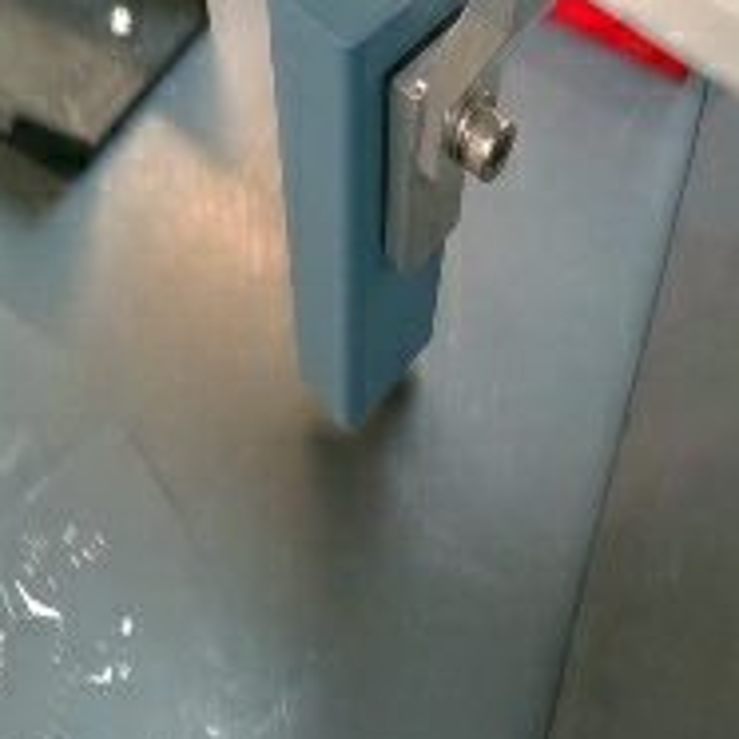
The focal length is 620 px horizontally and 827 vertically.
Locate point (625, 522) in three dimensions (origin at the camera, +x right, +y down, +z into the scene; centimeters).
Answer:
(7.1, 3.2, 17.7)

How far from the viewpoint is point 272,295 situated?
216mm

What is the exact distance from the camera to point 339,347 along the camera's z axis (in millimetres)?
162

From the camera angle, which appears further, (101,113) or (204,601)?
(101,113)

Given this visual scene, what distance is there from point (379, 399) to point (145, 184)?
118 mm

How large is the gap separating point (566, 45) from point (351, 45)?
0.697 feet

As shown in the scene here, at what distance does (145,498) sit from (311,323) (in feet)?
0.215

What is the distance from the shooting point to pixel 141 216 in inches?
8.91

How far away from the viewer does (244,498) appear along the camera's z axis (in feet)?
0.610

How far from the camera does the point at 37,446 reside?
18.7 cm

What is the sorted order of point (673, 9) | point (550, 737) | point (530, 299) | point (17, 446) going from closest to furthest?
point (673, 9) → point (550, 737) → point (17, 446) → point (530, 299)

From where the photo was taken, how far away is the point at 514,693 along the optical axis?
0.558ft

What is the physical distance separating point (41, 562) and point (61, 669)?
0.94 inches

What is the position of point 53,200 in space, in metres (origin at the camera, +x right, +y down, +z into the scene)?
(-0.119, -0.048, 0.227)

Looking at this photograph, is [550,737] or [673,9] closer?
[673,9]

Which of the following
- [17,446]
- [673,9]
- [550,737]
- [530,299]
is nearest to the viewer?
[673,9]

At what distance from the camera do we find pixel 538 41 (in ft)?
0.932

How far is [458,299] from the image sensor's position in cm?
22.1

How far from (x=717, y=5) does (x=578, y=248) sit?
0.584ft

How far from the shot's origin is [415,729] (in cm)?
16.4

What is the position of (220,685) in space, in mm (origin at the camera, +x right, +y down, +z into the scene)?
(-39, 62, 165)

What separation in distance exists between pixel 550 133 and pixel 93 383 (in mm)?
194

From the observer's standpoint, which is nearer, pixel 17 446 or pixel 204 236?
pixel 17 446
